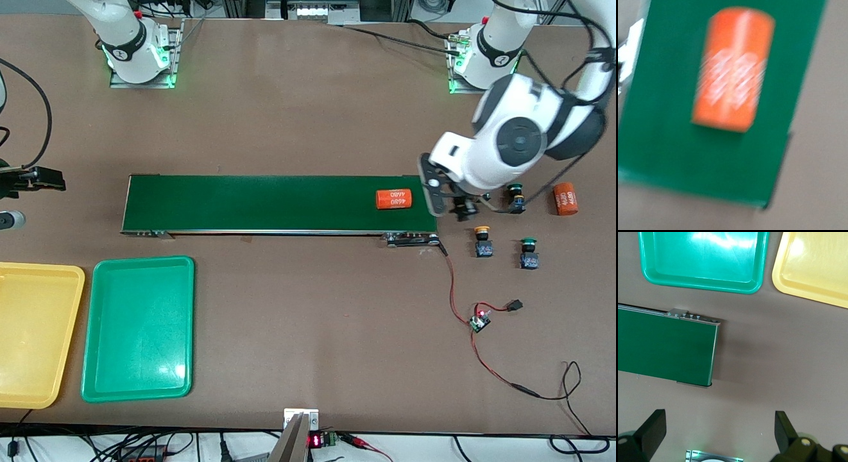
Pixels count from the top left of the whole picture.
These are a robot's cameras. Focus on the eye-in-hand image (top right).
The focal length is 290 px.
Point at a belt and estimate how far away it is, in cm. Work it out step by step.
Pixel: (684, 118)
Edges: (638, 55), (798, 93)
Size in pixels = √((798 − 638)² + (93 − 55)²) = 164 px
Physical size ≈ 14.3 cm
Distance = focal length × physical size / size in pixels = 290 × 14.3 / 164 = 25.3 cm
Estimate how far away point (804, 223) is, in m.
0.370
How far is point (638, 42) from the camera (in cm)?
23.1
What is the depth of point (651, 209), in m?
0.328
